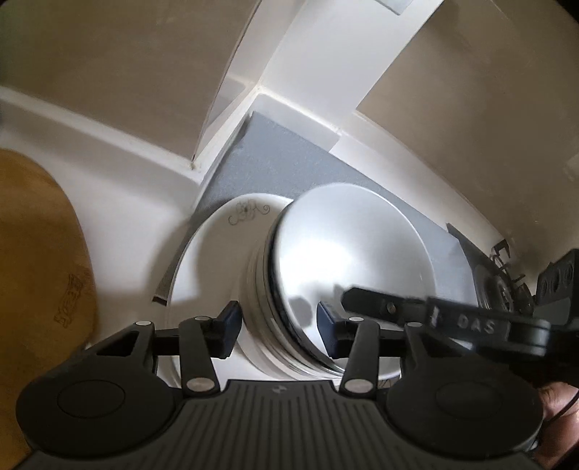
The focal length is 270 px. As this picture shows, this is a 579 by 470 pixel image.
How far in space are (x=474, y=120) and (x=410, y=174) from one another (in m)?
0.214

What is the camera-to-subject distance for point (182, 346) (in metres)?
0.079

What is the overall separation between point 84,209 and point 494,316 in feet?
1.042

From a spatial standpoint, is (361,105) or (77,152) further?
(361,105)

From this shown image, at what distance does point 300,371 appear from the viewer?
14.2 cm

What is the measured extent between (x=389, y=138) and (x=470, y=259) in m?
0.352

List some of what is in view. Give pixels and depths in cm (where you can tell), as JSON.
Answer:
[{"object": "stove burner", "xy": [503, 285], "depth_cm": 49.6}, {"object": "wooden board", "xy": [36, 274]}, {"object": "grey mat", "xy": [274, 166], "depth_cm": 33.7}]

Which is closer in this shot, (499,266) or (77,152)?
(77,152)

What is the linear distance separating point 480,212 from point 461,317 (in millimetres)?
712

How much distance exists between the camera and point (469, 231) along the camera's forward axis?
2.081 feet

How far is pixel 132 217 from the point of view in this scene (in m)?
0.222

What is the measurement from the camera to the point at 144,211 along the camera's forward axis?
0.753ft

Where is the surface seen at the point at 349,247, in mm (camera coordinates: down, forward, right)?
(4, 183, 46)

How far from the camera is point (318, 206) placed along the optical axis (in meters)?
0.164

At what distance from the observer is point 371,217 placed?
174mm

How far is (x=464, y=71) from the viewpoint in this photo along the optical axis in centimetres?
36.9

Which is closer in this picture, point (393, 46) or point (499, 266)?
point (393, 46)

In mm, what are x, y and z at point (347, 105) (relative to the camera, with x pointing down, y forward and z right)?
(-206, 365, 98)
